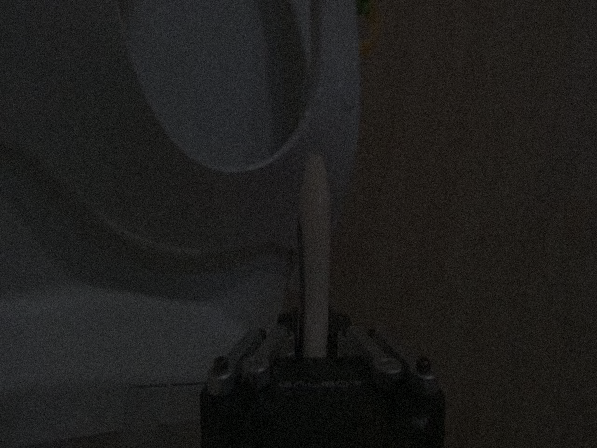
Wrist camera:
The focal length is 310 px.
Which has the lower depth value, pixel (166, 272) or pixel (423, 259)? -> Pixel (166, 272).
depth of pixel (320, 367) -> 13.2 centimetres.
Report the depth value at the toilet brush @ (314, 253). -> 16.3 centimetres.
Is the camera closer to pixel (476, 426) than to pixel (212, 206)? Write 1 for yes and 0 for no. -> 0
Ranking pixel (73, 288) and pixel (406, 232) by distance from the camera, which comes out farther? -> Pixel (406, 232).
